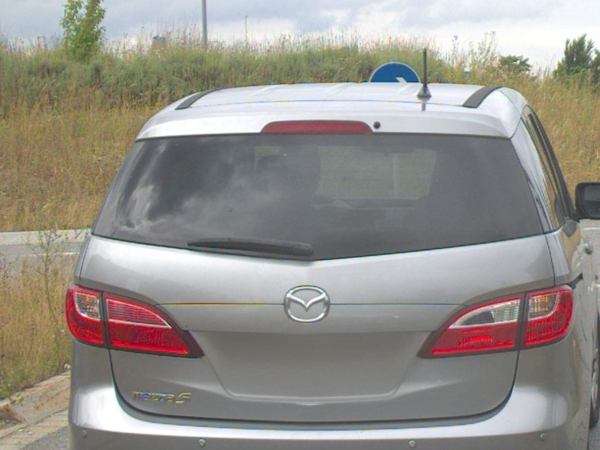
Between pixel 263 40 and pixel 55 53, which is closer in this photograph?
pixel 55 53

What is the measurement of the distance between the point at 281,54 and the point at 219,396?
24788 mm

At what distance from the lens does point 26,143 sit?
2749 cm

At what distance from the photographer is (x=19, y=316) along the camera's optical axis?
1330 centimetres

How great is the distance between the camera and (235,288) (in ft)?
23.5

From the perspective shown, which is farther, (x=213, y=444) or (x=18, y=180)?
(x=18, y=180)

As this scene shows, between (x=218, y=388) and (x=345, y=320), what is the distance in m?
0.47

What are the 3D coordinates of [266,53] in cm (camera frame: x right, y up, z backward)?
(-45, 227, -3127)

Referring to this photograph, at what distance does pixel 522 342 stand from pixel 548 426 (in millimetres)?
263

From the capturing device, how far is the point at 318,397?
23.5 ft

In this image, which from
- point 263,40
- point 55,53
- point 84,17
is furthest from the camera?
point 263,40

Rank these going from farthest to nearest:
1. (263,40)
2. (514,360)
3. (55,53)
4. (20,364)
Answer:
(263,40)
(55,53)
(20,364)
(514,360)

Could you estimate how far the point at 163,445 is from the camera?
7.26 metres

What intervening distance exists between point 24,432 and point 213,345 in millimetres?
3987

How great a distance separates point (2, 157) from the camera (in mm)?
26907

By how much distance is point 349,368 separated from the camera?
23.5 ft

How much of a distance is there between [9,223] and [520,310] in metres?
17.0

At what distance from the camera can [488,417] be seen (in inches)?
281

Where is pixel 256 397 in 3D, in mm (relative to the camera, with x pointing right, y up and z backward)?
(-137, -534, -7333)

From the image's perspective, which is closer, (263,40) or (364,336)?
(364,336)

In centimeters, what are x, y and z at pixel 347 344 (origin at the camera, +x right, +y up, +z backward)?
(15, -36, -712)

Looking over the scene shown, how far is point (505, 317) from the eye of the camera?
7.18m

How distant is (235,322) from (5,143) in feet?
67.8
